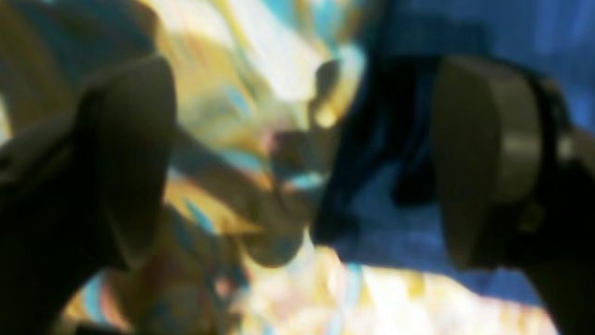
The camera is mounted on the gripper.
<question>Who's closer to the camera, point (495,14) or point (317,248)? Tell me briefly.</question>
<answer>Out of point (495,14) and point (317,248), closest to the camera is point (495,14).</answer>
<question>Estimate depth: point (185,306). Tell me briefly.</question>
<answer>The range from the camera to point (185,306) is 16.5 cm.</answer>
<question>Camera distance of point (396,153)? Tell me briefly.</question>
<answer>The depth of point (396,153) is 14.8 cm.</answer>
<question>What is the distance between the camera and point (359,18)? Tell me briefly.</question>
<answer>The range from the camera to point (359,18) is 14.1 cm.</answer>
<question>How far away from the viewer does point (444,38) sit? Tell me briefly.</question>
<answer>Seen from the camera, point (444,38) lies at a depth of 13.9 cm.</answer>
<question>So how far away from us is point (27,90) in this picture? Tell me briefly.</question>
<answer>The distance from the camera to point (27,90) is 14.1 cm.</answer>
